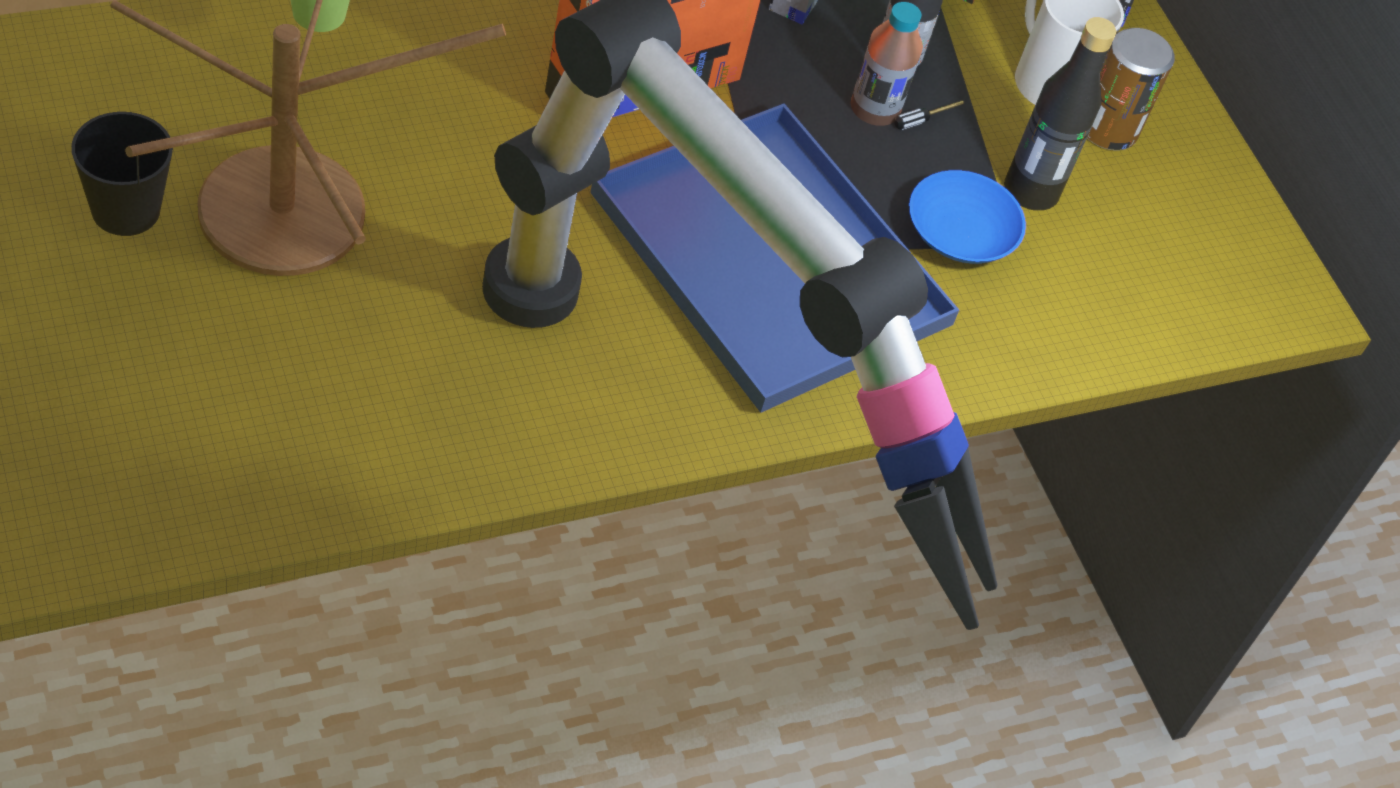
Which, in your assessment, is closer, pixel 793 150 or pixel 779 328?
pixel 779 328

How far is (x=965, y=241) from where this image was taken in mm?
2248

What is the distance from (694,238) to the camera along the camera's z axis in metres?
2.192

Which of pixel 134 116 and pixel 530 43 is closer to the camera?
pixel 134 116

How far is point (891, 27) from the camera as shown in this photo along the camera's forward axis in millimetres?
2246

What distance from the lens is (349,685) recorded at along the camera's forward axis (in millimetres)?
2866

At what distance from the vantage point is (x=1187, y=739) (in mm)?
3027

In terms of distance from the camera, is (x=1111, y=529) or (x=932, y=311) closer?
(x=932, y=311)

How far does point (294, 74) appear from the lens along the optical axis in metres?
1.969

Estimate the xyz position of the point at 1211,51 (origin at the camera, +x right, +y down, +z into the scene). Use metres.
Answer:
(0.602, -0.403, 2.641)

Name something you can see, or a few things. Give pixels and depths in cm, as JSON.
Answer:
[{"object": "bottle", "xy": [1060, 122], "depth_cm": 219.6}, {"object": "screwdriver", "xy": [918, 116], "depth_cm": 232.8}]

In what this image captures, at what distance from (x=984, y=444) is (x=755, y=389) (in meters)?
1.251

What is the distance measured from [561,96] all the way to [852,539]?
1.381 m

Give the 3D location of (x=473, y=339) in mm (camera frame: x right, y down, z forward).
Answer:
(-210, -51, 2079)

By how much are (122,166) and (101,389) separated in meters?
0.202

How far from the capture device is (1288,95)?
2.515 meters

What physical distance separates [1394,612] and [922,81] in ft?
4.257

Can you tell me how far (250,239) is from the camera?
82.18 inches
